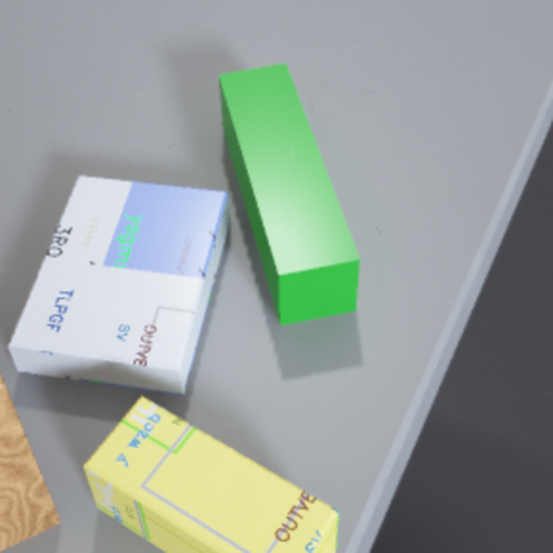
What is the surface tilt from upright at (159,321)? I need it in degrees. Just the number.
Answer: 90
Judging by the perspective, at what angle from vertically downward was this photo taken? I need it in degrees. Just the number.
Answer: 39
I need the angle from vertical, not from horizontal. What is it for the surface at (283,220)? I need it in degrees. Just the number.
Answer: 90
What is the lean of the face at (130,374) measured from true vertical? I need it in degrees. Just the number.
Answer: 0
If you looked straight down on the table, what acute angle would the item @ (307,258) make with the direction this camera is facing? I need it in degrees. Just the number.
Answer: 12
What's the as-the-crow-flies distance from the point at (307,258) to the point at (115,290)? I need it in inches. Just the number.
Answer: 2.1
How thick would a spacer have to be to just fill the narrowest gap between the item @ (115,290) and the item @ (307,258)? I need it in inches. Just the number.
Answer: 0.2
